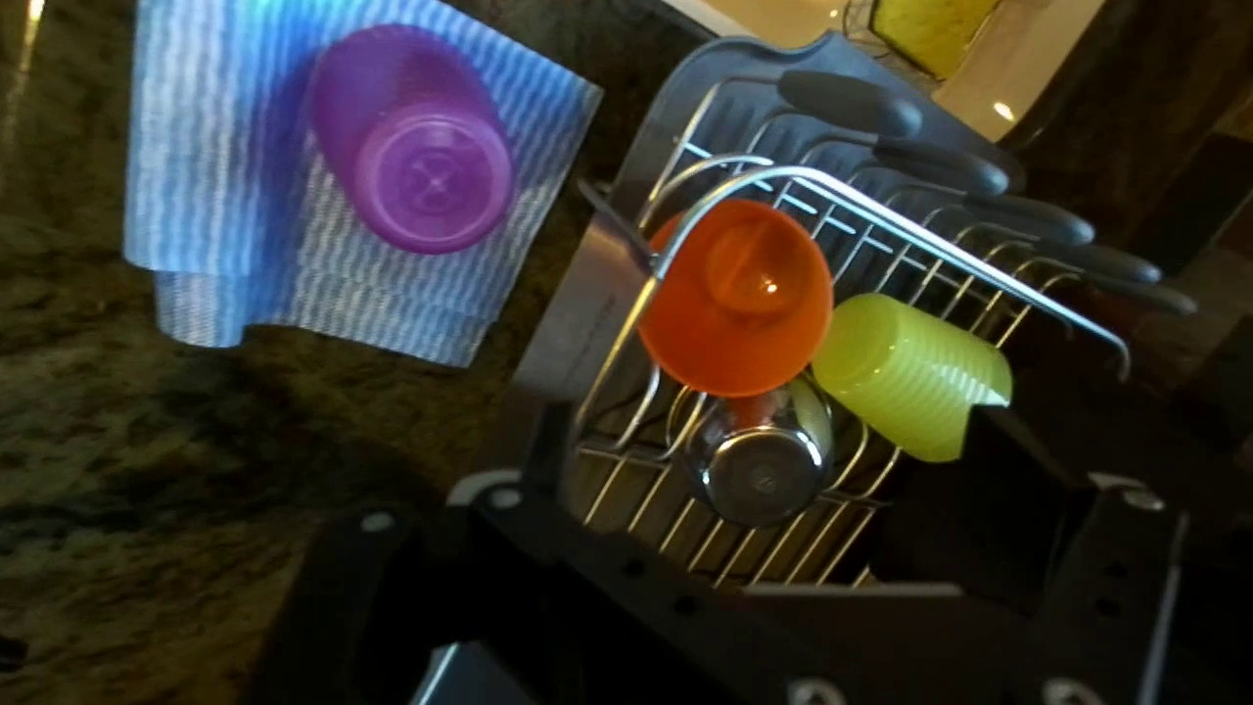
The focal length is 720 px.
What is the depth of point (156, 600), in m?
0.399
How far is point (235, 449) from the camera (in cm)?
36.9
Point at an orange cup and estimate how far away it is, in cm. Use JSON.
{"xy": [737, 316], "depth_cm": 34.4}
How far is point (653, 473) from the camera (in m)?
0.421
